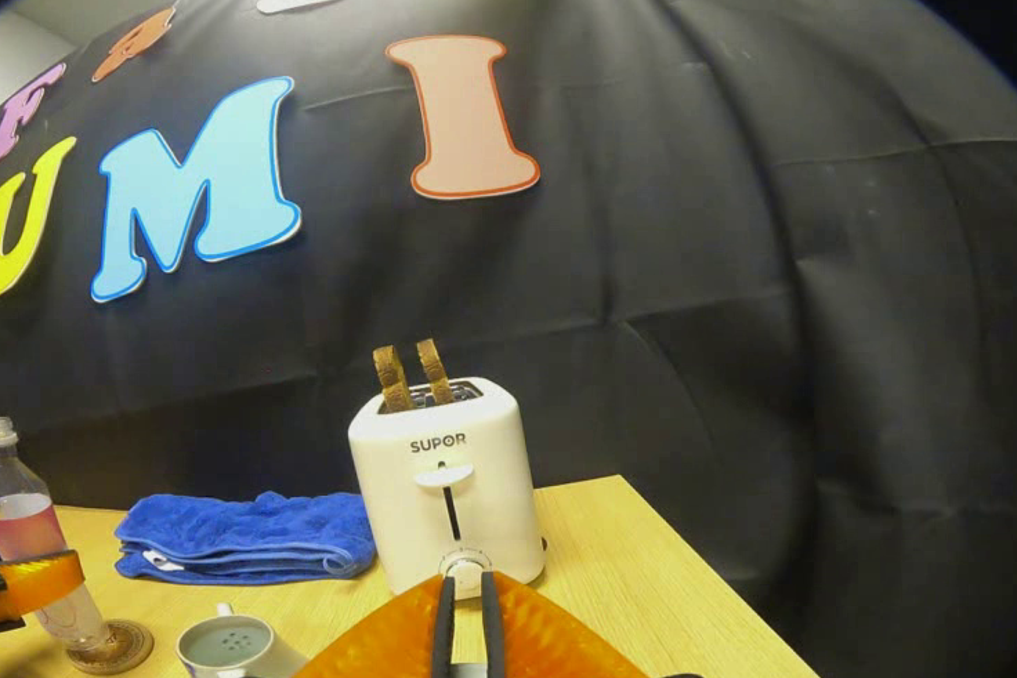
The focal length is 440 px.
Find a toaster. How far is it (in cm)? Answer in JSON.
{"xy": [438, 454], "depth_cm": 28.0}
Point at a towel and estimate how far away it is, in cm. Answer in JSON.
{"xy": [199, 541], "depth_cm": 38.4}
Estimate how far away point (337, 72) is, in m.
0.454
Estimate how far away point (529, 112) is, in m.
0.485
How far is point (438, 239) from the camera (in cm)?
49.9
